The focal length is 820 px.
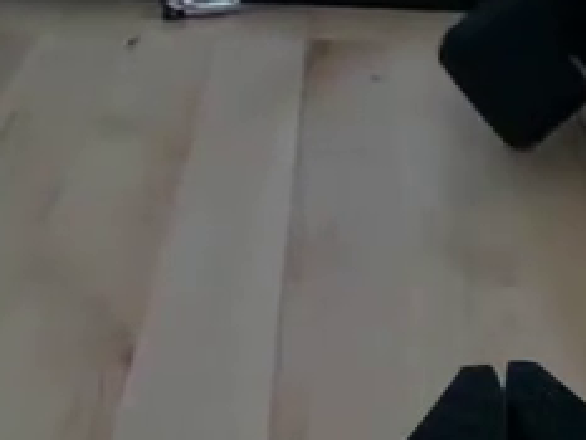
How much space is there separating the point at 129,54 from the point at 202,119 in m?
0.076

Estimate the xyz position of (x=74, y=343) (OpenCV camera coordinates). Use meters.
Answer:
(-0.070, 0.041, 0.278)

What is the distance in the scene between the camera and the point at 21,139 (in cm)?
37.6

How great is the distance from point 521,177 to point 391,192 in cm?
5.9

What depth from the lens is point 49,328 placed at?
28.5 centimetres

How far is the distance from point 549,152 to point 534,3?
0.218ft

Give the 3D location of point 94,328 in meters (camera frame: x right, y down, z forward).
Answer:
(-0.065, 0.037, 0.284)

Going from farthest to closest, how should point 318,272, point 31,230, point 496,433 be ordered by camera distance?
point 31,230 → point 318,272 → point 496,433

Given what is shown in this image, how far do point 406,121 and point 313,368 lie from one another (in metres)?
0.157

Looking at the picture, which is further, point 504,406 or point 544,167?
point 544,167

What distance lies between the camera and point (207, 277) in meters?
0.302

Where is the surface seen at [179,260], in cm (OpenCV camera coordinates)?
(-4.0, 1.5, 31.0)

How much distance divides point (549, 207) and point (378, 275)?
8.4cm

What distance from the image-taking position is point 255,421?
0.250 metres

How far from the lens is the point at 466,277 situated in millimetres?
298

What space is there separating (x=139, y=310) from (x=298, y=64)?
7.30 inches

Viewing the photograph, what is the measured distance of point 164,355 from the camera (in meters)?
0.272

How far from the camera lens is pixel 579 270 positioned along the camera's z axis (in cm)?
30.0

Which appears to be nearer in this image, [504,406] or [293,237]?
[504,406]

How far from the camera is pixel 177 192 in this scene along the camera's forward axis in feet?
1.123

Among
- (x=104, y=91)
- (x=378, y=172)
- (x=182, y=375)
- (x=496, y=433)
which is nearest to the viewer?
(x=496, y=433)

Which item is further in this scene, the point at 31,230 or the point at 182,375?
the point at 31,230

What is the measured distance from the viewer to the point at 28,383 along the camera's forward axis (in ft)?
0.872
